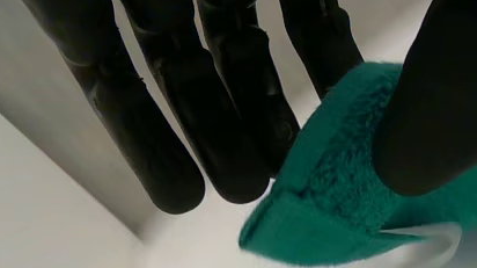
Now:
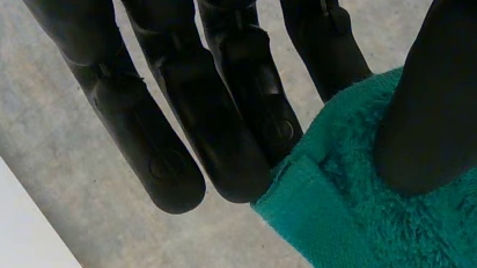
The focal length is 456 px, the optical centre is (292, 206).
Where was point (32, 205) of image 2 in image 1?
out of view
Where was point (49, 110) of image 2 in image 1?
out of view
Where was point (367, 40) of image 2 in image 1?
out of view
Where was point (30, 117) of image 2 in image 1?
out of view
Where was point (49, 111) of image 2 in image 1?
out of view
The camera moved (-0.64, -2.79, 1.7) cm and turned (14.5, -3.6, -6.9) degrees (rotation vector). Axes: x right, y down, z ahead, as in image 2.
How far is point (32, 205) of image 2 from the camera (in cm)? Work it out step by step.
Match in image 1: out of view, so can't triangulate
Estimated depth ≈ 53.6 cm
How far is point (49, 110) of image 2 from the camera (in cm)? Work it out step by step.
Match in image 1: out of view, so can't triangulate
Estimated depth ≈ 52.1 cm
